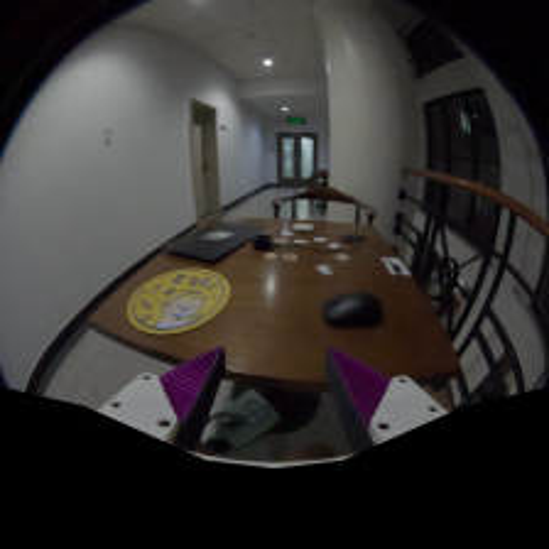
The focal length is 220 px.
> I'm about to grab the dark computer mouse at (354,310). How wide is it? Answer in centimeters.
Close to 5.7 centimeters.
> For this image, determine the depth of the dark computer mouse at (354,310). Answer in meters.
Approximately 0.323 meters.
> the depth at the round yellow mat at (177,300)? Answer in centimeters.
About 38.8 centimeters.
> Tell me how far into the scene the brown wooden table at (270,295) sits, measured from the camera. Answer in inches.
The camera is 16.1 inches from the brown wooden table at (270,295).
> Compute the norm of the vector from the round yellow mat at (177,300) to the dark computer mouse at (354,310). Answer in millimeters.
323 millimeters or so.
